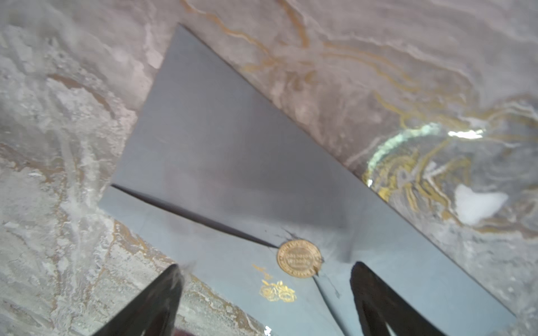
What's the z-distance of the round gold seal from the camera? No need to be exact.
11 cm
Tell me if the round gold seal would slide into a 1.2 cm opening without touching the sides. True or false?
false
How far is the round gold seal @ x=300, y=259 away from the dark grey envelope @ x=232, y=160? No need to be exact.
7 cm
